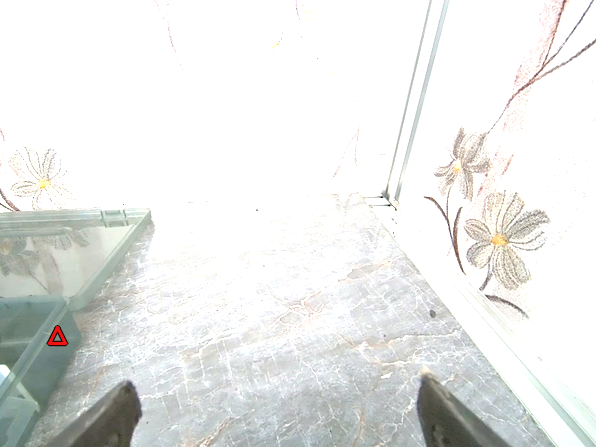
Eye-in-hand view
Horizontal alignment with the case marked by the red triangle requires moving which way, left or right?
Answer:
Left.
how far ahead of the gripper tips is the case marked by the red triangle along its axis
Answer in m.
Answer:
About 0.097 m.
